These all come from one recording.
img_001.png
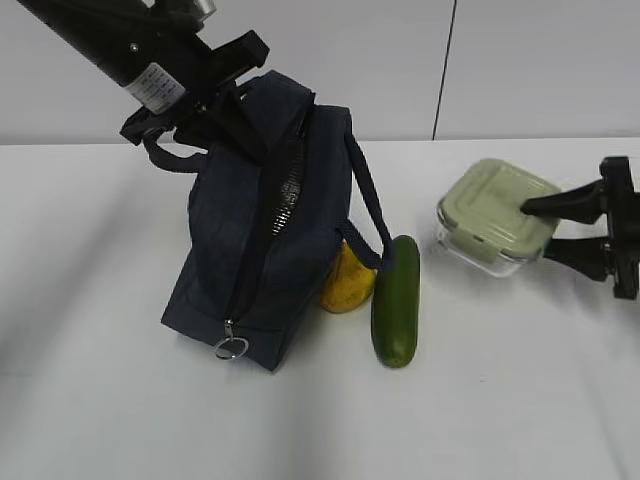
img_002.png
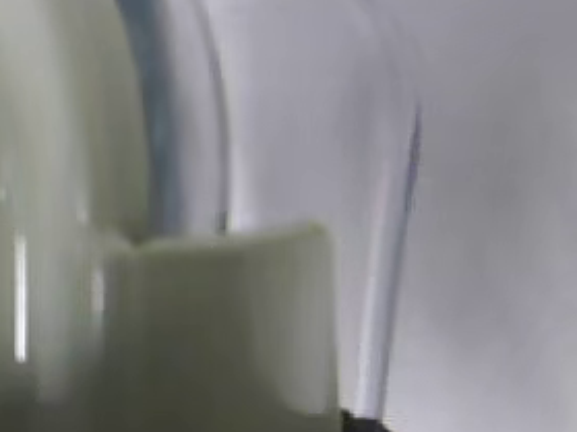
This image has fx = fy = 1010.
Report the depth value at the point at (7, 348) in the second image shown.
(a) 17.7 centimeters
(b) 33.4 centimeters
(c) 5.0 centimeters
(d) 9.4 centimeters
d

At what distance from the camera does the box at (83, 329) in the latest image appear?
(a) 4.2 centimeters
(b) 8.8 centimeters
b

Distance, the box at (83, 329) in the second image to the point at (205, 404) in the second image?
1.3 centimeters.

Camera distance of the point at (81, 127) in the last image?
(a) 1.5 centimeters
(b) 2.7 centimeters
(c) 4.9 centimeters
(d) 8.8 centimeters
d

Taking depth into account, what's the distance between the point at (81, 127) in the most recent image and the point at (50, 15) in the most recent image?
1.1 centimeters.

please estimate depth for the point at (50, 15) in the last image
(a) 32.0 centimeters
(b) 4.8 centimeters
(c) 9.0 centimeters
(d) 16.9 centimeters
c

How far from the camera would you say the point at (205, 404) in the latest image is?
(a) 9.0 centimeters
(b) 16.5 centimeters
a

